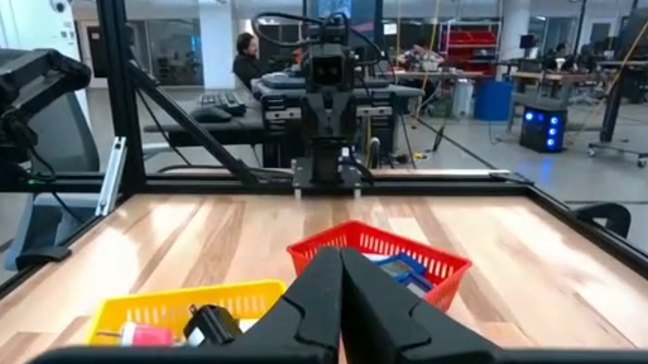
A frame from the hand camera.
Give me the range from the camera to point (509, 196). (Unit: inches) Measured from the camera, point (509, 196) is 30 inches away.
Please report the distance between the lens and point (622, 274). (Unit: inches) The camera is separated from point (622, 274) by 20 inches.
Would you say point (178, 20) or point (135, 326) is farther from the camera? Of point (178, 20) and point (135, 326), the more distant from the viewpoint is point (178, 20).
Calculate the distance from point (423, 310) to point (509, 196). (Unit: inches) distance from point (423, 310) to point (509, 196) is roughly 30 inches
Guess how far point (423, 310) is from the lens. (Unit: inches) The depth of point (423, 310) is 3 inches.
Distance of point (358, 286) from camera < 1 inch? No.
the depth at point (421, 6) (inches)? From the viewpoint of this photo, point (421, 6) is 207 inches away.
